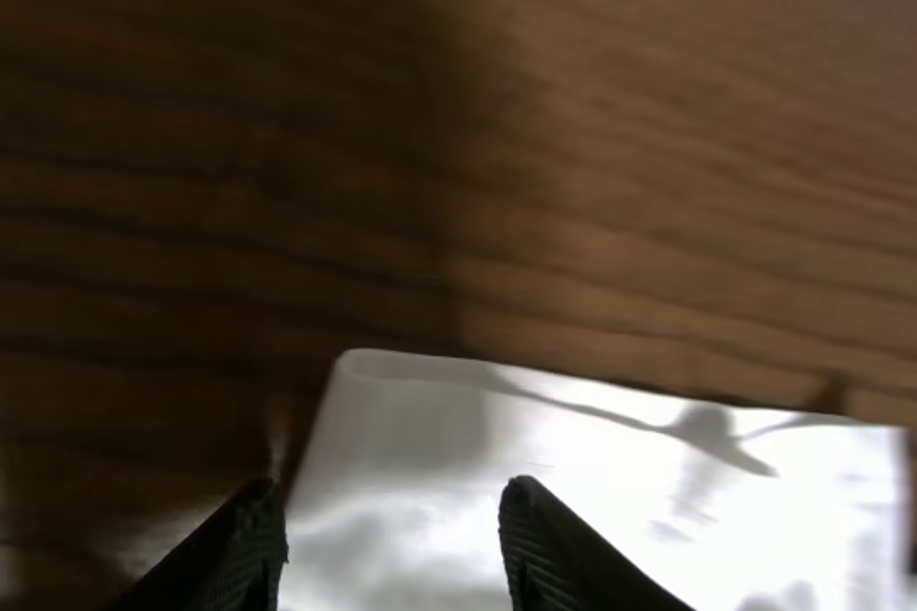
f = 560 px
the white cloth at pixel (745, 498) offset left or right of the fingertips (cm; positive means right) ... 9
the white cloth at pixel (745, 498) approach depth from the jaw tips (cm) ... 4
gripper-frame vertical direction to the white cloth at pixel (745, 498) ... down
